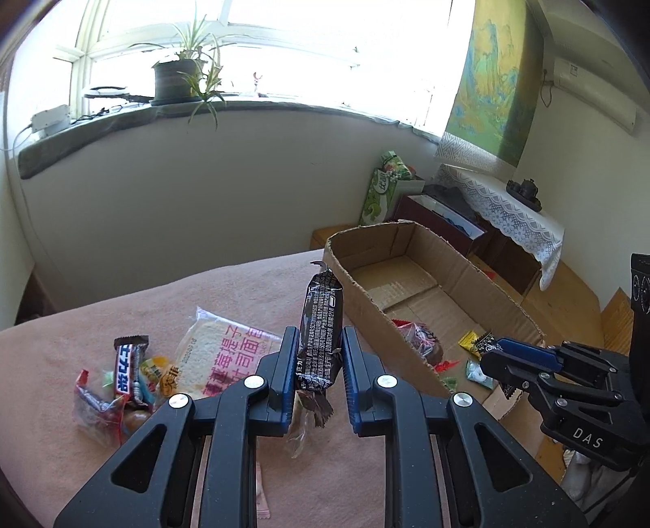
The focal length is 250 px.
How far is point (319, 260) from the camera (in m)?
0.35
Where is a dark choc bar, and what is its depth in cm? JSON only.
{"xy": [319, 352], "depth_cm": 10.3}
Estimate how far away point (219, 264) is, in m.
0.75
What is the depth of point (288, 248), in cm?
88.3
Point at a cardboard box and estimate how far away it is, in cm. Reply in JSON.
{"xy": [396, 270], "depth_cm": 34.9}
